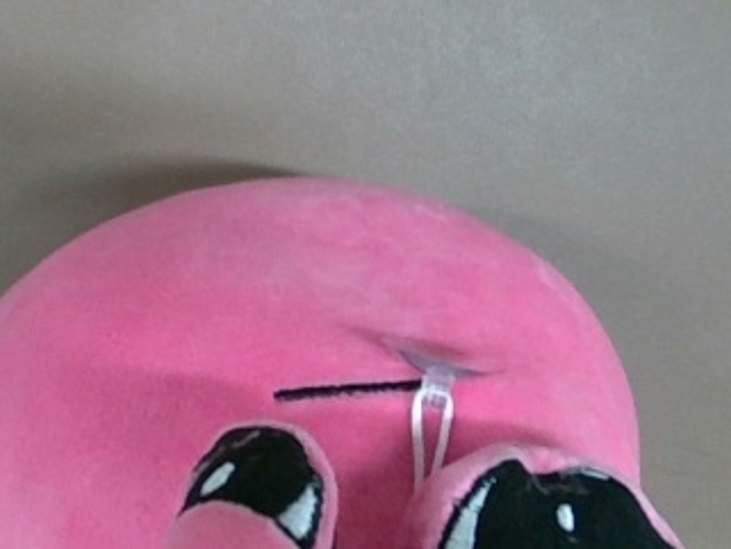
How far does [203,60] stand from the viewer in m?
0.315

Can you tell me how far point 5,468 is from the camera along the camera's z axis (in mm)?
203

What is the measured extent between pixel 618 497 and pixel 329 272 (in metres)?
0.087

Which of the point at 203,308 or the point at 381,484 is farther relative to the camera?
the point at 203,308

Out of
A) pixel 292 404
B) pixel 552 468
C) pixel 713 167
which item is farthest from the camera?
pixel 713 167

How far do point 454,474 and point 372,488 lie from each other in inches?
0.80

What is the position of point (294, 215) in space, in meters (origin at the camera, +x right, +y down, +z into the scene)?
(-0.019, -0.016, 0.238)

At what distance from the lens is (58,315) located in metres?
0.221

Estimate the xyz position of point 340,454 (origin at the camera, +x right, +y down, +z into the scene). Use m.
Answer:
(-0.005, 0.037, 0.185)

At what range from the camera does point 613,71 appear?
1.100ft

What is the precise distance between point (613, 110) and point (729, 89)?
0.046 m

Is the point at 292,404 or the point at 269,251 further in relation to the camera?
the point at 269,251

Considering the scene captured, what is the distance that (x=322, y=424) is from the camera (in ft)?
0.622

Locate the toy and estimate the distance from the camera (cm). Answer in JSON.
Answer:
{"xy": [269, 317], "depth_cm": 20.9}

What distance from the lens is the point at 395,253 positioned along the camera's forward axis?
228 millimetres

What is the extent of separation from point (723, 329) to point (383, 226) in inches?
7.58

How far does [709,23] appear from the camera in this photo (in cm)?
33.6

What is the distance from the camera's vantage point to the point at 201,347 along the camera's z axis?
0.205 m
